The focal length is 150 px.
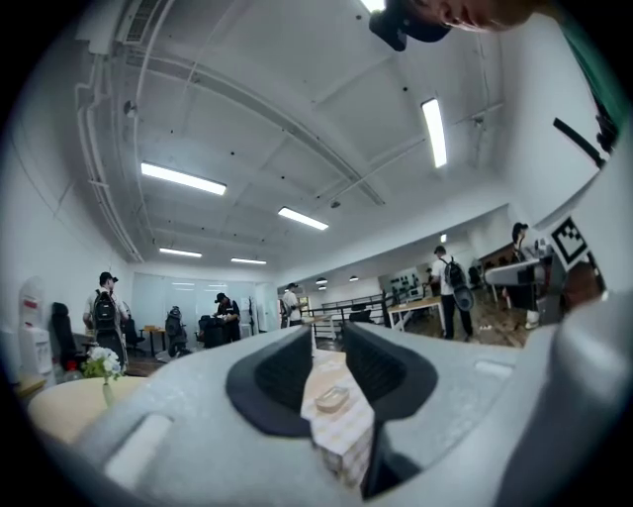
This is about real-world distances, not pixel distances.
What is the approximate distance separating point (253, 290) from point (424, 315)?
6451 mm

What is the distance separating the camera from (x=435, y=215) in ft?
9.551

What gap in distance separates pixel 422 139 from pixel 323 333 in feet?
18.706

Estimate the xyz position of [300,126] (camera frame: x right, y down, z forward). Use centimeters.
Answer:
(-29.0, -166.9, 165.2)

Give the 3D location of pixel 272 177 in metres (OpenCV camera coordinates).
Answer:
(-1.025, -1.517, 2.844)

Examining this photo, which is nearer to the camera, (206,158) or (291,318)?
(206,158)

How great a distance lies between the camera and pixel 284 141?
2116mm

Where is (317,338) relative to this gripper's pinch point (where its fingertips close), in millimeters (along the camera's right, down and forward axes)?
(-137, 2904, 4502)

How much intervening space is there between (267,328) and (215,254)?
140.99 inches

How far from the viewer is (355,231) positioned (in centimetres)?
434.0

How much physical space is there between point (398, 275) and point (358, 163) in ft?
19.136

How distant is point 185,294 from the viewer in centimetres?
373.6

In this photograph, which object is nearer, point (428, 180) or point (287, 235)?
point (428, 180)

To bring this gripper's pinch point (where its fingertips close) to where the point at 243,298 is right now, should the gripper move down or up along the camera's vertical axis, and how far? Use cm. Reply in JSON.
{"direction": "down", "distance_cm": 178.6}

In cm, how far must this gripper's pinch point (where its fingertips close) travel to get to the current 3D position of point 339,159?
276.6

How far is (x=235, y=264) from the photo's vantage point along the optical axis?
5.397m

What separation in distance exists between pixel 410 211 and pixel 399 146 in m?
1.663

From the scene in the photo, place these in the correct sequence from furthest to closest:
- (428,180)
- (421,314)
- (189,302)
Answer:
(421,314) → (189,302) → (428,180)

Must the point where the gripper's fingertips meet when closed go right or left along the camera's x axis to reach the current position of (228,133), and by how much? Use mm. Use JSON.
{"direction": "left", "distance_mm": 1450}

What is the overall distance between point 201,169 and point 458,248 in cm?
920.0

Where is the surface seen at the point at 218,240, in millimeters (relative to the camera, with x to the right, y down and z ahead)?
(-3507, -354, 4457)

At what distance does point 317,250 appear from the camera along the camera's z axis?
17.105 feet

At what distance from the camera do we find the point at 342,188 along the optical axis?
3.447 metres

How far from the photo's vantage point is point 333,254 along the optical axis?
473.3 centimetres

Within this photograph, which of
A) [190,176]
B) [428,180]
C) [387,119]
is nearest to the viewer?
[190,176]

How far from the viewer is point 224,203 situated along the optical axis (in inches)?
126.84

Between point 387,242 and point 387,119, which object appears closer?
point 387,119
